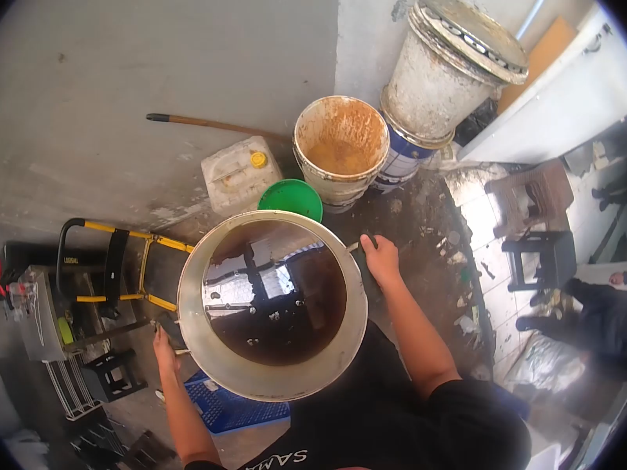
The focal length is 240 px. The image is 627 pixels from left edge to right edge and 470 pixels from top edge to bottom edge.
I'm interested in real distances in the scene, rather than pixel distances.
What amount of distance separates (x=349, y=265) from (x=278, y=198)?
0.330 meters

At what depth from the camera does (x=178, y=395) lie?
399mm

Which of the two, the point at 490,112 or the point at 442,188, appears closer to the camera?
the point at 490,112

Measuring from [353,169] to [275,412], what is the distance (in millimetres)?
1337

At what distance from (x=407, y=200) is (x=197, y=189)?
120.2 centimetres

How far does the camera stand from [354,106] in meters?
0.747

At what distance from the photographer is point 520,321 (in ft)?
3.755

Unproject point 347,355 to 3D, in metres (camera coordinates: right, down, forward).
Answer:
(0.079, 0.277, 0.500)

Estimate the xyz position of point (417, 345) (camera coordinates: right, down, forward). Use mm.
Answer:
(186, 199, 371)

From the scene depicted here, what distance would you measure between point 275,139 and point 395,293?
81.5 centimetres

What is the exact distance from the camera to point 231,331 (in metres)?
0.581

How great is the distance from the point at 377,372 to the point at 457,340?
1142mm

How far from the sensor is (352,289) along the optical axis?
56.0 cm

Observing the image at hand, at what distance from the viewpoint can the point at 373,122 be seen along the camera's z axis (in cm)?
75.8

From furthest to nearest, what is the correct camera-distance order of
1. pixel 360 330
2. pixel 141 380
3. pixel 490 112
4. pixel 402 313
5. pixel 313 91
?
pixel 141 380 → pixel 490 112 → pixel 313 91 → pixel 360 330 → pixel 402 313

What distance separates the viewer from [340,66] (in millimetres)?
638

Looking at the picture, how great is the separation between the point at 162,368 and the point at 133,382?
4.554 feet

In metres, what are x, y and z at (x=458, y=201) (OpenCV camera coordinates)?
(0.904, -0.204, 1.295)

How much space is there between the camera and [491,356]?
1.156 m

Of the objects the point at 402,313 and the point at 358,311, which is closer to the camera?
the point at 402,313

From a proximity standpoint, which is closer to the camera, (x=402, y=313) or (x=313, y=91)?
(x=402, y=313)

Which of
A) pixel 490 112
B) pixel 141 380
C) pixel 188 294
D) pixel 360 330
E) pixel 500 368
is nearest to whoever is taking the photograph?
pixel 360 330

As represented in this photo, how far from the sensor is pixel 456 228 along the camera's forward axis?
1.343m
